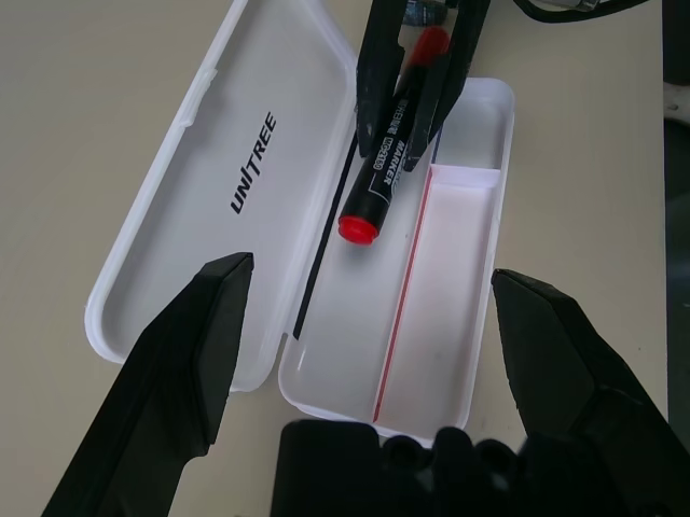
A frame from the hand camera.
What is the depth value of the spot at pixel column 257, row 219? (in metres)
About 0.197 m
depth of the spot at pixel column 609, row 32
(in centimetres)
About 24.7 cm
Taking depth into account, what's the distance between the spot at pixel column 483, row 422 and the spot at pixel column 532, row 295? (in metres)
About 0.103 m
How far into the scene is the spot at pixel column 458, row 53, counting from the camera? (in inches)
About 7.2 in
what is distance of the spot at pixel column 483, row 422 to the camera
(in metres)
About 0.179 m
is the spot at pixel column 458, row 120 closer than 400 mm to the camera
Yep
